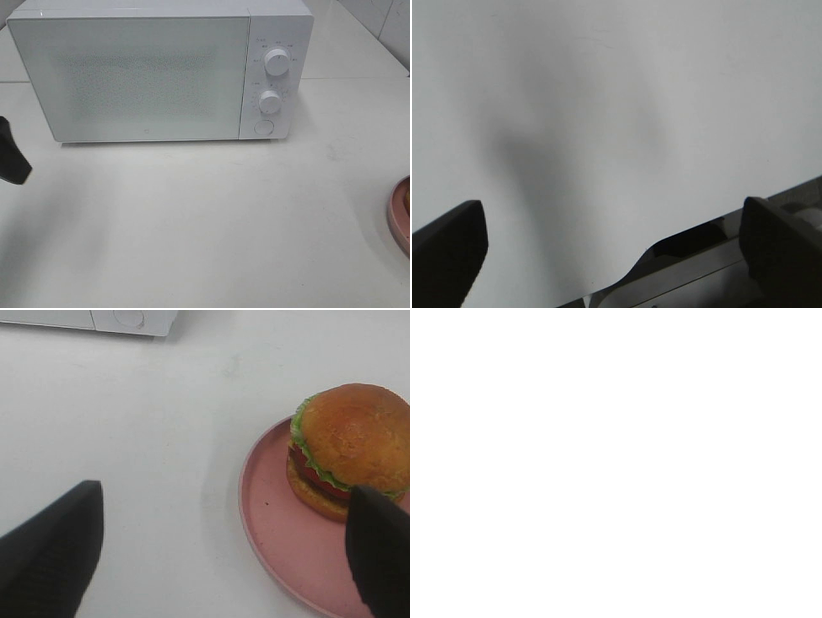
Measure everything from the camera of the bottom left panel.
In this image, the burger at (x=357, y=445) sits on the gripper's right.
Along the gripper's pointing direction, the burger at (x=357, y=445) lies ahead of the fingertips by 18.4 cm.
